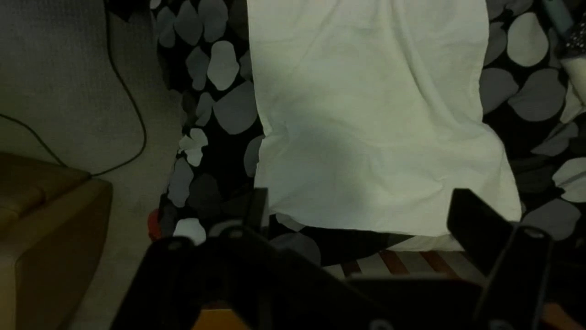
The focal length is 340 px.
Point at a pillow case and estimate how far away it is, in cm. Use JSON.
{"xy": [376, 114], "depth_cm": 56.9}
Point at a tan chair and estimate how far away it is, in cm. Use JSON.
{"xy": [50, 238], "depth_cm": 93.2}
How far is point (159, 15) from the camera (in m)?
0.70
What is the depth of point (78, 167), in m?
1.34
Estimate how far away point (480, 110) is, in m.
0.60
